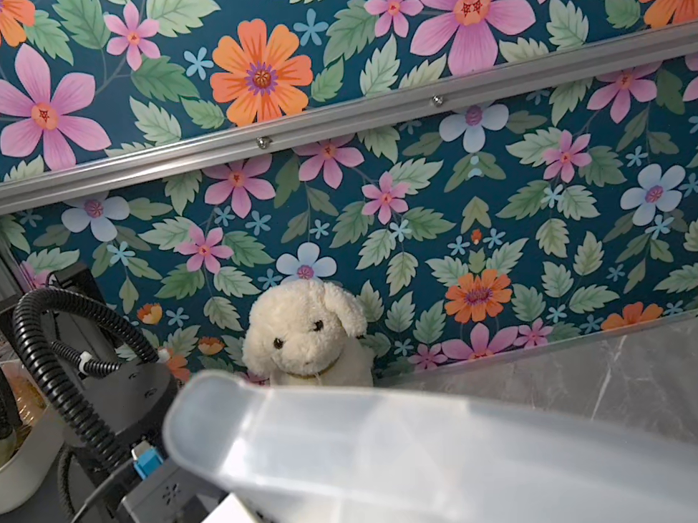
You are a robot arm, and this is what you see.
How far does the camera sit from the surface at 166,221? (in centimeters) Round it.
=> 62
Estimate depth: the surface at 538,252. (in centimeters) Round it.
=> 73
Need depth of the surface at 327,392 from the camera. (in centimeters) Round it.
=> 7
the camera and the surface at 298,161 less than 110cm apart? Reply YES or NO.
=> YES
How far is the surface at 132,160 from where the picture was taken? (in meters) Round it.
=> 0.53
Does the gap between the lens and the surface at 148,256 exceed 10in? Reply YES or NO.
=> YES
